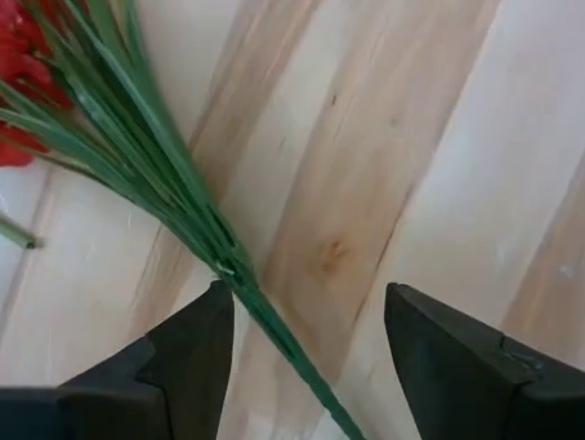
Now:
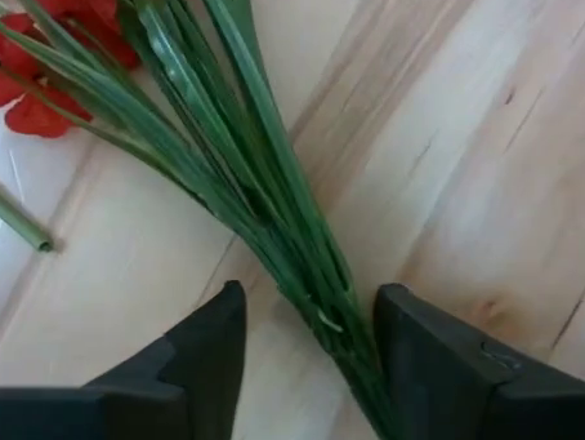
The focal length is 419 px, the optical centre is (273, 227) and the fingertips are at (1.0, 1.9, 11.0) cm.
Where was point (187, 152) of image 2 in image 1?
[115, 168]
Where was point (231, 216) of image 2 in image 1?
[152, 208]
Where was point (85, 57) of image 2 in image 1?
[34, 111]
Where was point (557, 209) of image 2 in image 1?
[371, 175]
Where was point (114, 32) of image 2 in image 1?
[52, 87]
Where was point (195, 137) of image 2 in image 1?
[121, 156]
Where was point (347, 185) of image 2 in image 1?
[233, 173]
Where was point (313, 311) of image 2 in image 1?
[214, 263]
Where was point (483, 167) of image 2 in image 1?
[322, 151]
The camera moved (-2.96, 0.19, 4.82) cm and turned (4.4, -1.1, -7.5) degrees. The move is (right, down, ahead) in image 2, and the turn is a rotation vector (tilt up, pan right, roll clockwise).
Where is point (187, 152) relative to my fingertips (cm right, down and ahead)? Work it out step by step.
In image 1: (115, 168)
Lens distortion: small
With the camera's turn undone = (115, 168) rotated by (-4.4, 1.1, 7.5) degrees = (132, 182)
Shift in x = 132 - 187 = -55 px
Pixels from centre = 132 - 273 = -141 px
Depth = (focal length × move right - pixels from centre × move ahead) / shift = (419 × (-2.96) - (-141) × 4.82) / (-55) = (-1240.24 - (-679.62)) / (-55) = -560.62 / (-55) = 10.2 cm
Right of the camera = (x - centre x) × depth / focal length = (187 - 273) × 10.2 / 419 = -2.1 cm
Down from the camera = (y - centre y) × depth / focal length = (152 - 227) × 10.2 / 419 = -1.8 cm
From the fingertips = (right, down, depth) - fingertips = (-2.1, -1.8, 10.2) - (1.0, 1.9, 11.0) = (-3.1, -3.7, -0.8) cm
Between the fingers? no
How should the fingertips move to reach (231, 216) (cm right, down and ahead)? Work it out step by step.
In image 1: (152, 208)
Lens distortion: small
With the camera's turn undone = (152, 208) rotated by (-4.4, 1.1, 7.5) degrees = (162, 225)
Shift in x = 162 - 231 = -69 px
Pixels from centre = 162 - 273 = -111 px
Depth = (focal length × move right - pixels from centre × move ahead) / shift = (419 × (-2.96) - (-111) × 4.82) / (-69) = (-1240.24 - (-535.02)) / (-69) = -705.22 / (-69) = 10.2 cm
Right of the camera = (x - centre x) × depth / focal length = (231 - 273) × 10.2 / 419 = -1.0 cm
Down from the camera = (y - centre y) × depth / focal length = (216 - 227) × 10.2 / 419 = -0.3 cm
From the fingertips = (right, down, depth) - fingertips = (-1.0, -0.3, 10.2) - (1.0, 1.9, 11.0) = (-2.0, -2.2, -0.8) cm
Between the fingers? no
